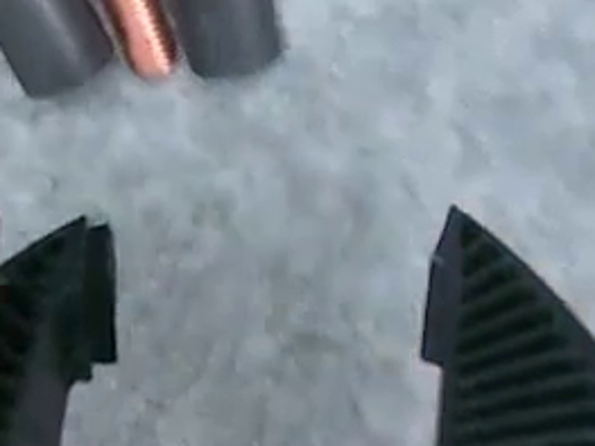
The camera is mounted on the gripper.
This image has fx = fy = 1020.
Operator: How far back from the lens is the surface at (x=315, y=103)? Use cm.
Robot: 20.7
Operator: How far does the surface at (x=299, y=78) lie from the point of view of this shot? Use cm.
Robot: 20.4
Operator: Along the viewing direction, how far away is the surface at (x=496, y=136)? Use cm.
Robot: 22.0
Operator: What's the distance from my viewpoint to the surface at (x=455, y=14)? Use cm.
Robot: 20.3
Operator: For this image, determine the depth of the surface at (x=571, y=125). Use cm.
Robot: 22.2
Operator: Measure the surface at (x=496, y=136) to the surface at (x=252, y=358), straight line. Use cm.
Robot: 7.3
